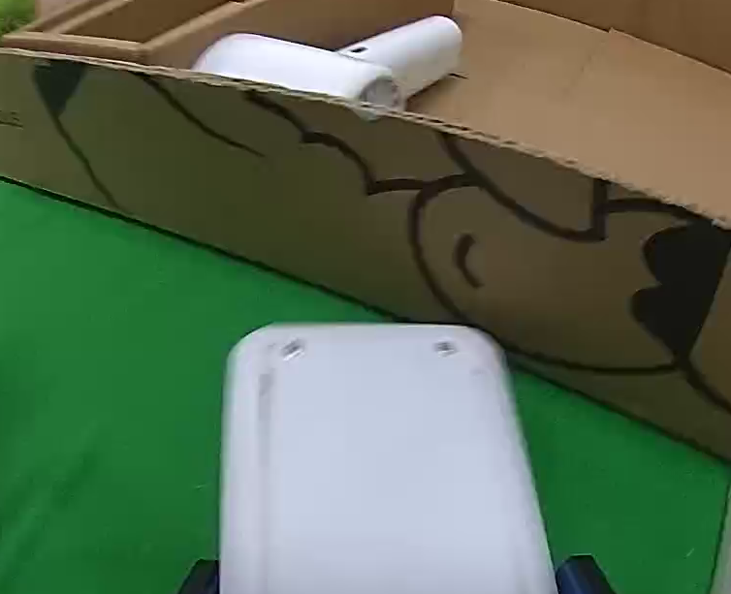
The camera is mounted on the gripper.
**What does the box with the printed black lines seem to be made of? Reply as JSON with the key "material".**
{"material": "cardboard"}

**Camera distance of the green desk near (52, 513), in centimetres? Digits only.**
12.4

**The spot at pixel (98, 506) and the spot at pixel (531, 348): which of them is farther from the lens?**
spot at pixel (531, 348)

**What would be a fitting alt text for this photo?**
A white gripper part hovers over a green surface beside an open cardboard box with black line drawings and a white object inside.

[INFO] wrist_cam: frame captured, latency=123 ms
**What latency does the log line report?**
The log line reports a latency of 123 ms.

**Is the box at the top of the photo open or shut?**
The box is open, with its inside visible from above.

**what depth is the cardboard box near (489, 223) at
(Unit: centimetres) Digits only.**
13.4

